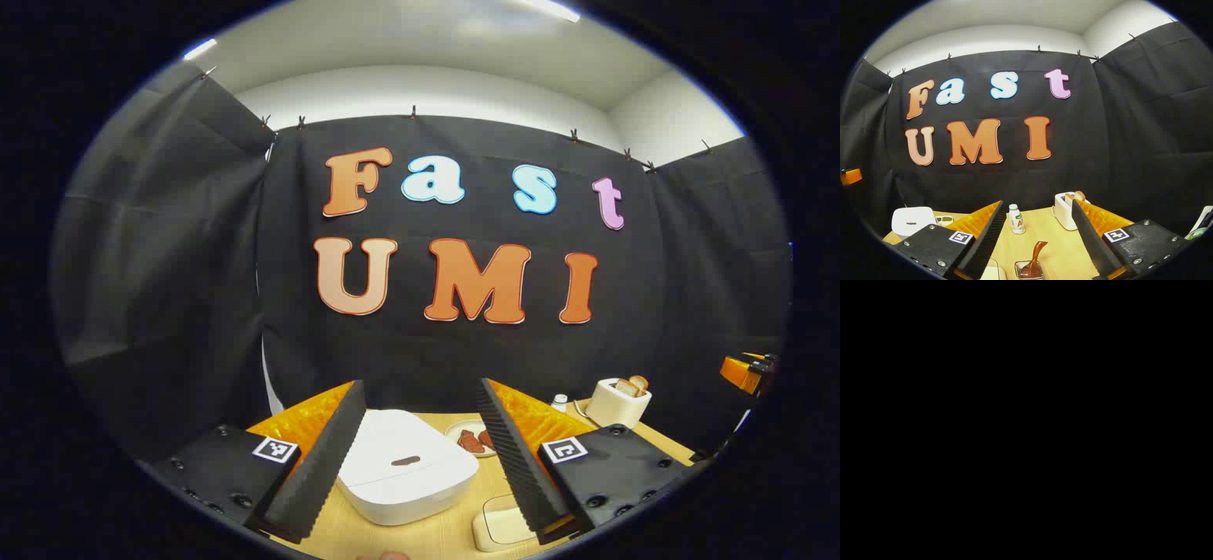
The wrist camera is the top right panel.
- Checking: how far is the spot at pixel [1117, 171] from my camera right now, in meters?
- 0.809 meters
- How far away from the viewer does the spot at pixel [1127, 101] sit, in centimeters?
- 70.8 centimeters
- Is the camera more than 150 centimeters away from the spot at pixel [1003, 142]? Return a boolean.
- false
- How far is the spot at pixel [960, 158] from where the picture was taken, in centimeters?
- 83.2 centimeters
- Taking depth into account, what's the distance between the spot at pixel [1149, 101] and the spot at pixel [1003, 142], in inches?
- 38.3 inches
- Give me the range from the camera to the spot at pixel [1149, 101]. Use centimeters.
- 53.2 centimeters
